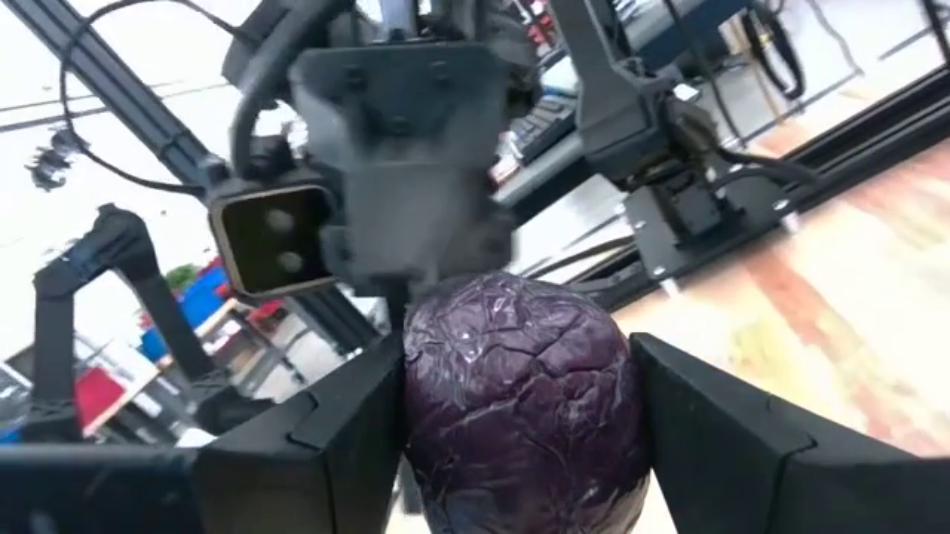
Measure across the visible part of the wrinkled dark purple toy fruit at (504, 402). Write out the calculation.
True size ≈ 4.2 cm
Edges: (405, 402), (640, 402)
Size in the image = 640 − 405 = 235 px
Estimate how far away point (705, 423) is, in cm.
7.4
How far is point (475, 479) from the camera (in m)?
0.076
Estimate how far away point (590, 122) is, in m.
0.390
